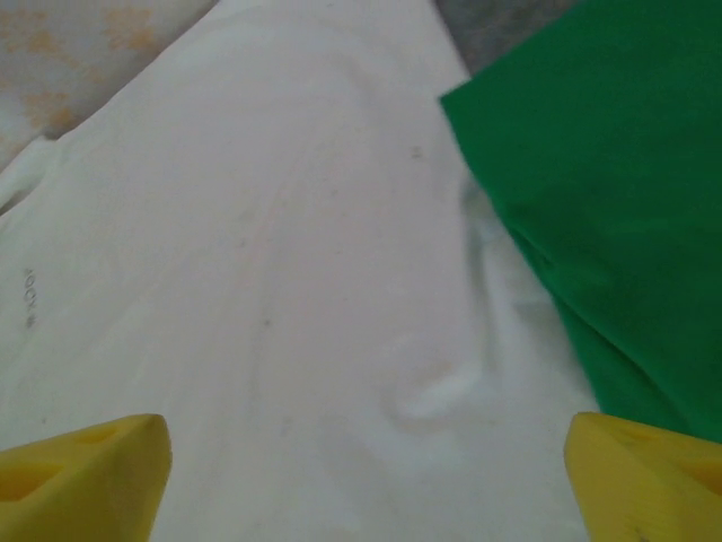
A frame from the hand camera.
The spot at pixel (19, 487) sits 71 millimetres from the camera.
The spot at pixel (489, 426) sits 229 millimetres from the camera.
The spot at pixel (412, 353) sits 259 millimetres from the camera.
The spot at pixel (351, 147) sits 324 millimetres from the camera.
